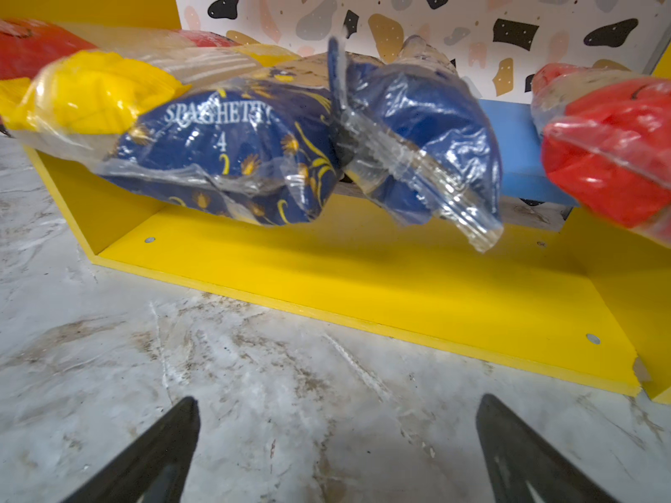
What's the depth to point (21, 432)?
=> ~6.9 inches
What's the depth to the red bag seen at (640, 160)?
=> ~3.5 inches
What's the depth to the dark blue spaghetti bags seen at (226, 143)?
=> ~3.6 inches
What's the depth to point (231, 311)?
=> ~9.9 inches
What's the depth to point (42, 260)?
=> ~11.5 inches
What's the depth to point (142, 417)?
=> ~7.3 inches
